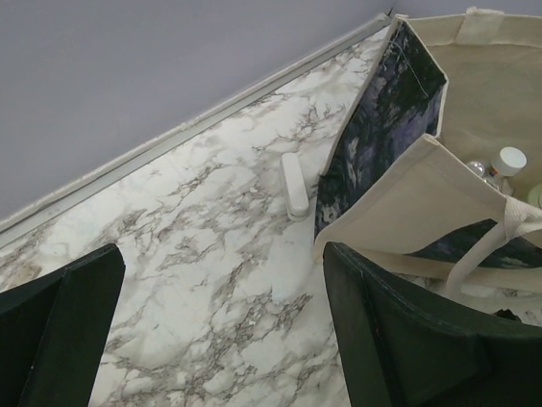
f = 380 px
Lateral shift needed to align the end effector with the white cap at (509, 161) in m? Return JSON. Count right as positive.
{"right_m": 0.322}
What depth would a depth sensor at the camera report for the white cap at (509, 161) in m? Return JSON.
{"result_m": 0.433}
